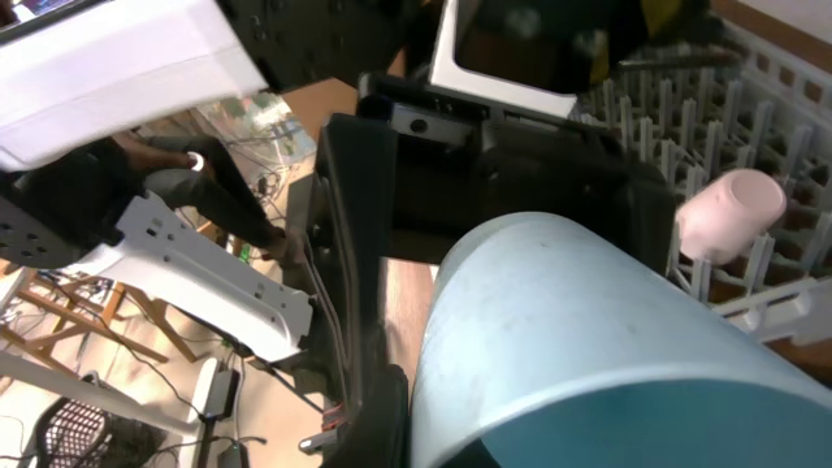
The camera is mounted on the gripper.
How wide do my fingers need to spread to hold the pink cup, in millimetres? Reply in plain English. Around 62 millimeters across.
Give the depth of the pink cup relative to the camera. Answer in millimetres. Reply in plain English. 386 millimeters, roughly.
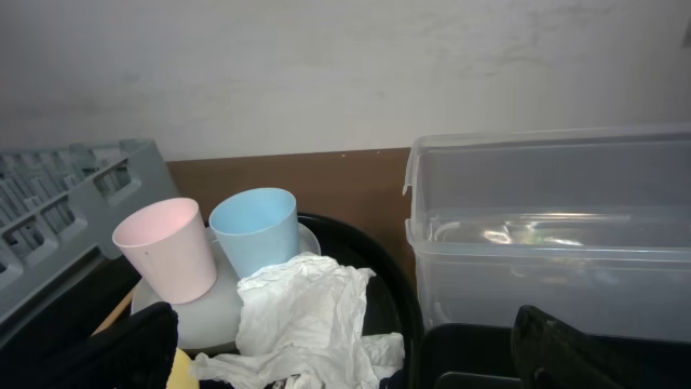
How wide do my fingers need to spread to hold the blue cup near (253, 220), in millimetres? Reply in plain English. Around 71 millimeters across.
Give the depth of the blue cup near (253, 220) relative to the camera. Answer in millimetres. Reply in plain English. 345 millimeters, roughly.
